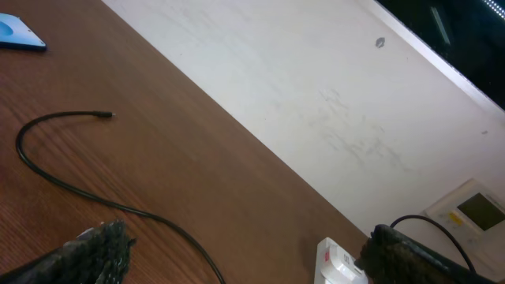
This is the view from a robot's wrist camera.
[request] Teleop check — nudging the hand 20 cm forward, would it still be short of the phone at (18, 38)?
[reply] yep
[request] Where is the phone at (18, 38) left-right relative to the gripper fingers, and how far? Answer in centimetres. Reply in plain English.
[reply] Taken left-right from the claw, the phone at (18, 38) is located 32.4 cm to the left.
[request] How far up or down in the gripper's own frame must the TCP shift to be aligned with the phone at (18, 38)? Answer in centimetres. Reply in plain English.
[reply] The up/down offset of the phone at (18, 38) from the tool axis, in the gripper frame, is 5.5 cm up.
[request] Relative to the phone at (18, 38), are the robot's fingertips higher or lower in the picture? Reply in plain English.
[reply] The robot's fingertips are lower in the picture.
